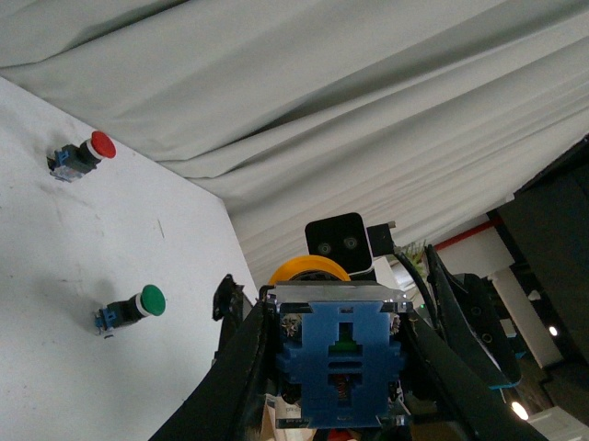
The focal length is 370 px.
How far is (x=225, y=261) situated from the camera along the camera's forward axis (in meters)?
0.891

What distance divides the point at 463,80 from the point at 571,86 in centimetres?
53.9

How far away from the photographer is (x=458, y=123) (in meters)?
0.976

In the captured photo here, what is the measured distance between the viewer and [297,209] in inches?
42.49

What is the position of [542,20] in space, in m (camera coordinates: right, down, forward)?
(0.490, -0.407, 0.721)

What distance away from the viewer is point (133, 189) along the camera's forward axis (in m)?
0.632

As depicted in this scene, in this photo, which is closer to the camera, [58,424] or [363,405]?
[363,405]

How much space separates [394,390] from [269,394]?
3.0cm

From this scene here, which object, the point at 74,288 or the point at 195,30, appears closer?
the point at 74,288

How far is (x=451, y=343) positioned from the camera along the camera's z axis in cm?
17.2

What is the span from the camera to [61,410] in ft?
1.098

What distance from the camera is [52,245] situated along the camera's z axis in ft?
1.350

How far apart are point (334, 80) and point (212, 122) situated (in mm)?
234

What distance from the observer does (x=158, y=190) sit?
72.2 cm

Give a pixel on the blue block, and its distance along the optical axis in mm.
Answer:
[339, 353], 84 mm

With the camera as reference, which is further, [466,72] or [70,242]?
[466,72]

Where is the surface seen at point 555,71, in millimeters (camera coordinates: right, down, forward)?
(675, -401, 943)

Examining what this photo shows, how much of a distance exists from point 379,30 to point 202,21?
29.3 centimetres
